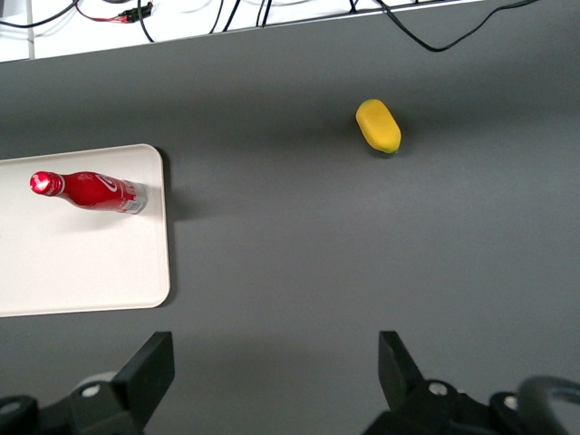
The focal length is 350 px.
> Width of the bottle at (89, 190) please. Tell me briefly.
Somewhere near 2.0 inches.
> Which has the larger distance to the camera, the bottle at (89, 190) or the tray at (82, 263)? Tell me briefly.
The tray is further.
